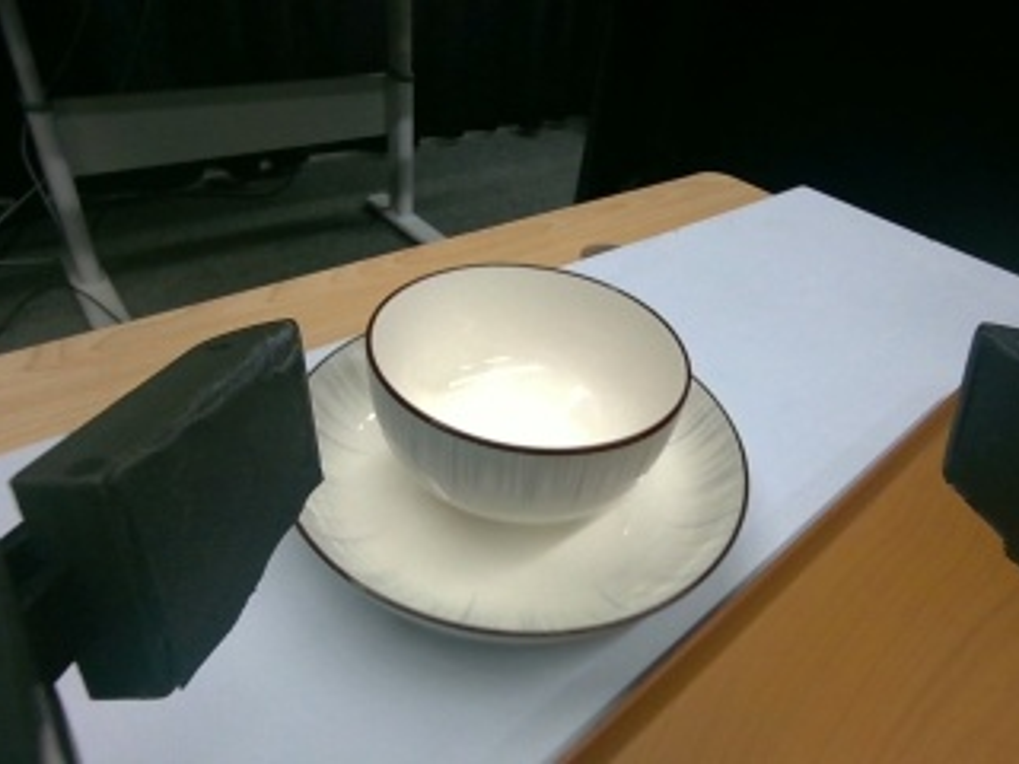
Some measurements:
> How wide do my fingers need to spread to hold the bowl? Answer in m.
My estimate is 0.112 m.
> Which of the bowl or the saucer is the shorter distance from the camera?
That would be the saucer.
